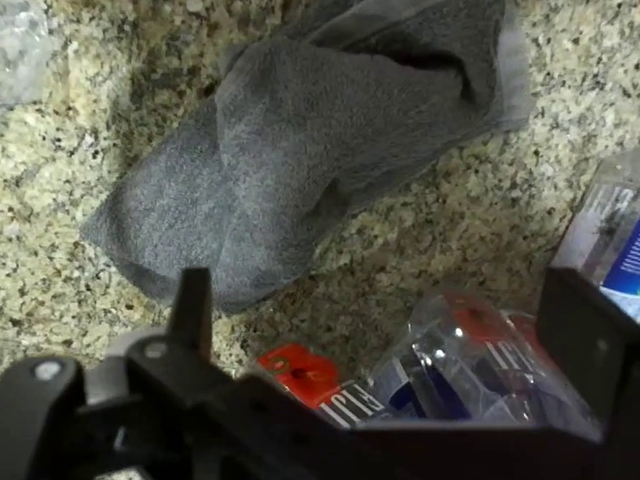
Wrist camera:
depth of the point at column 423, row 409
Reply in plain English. The depth of the point at column 423, row 409 is 461 mm.
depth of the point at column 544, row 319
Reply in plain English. The depth of the point at column 544, row 319 is 165 mm.
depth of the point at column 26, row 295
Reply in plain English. The depth of the point at column 26, row 295 is 432 mm.
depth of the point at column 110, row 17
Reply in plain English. The depth of the point at column 110, row 17 is 354 mm.
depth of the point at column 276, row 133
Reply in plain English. The depth of the point at column 276, row 133 is 336 mm.
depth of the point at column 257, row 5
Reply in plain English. The depth of the point at column 257, row 5 is 369 mm.
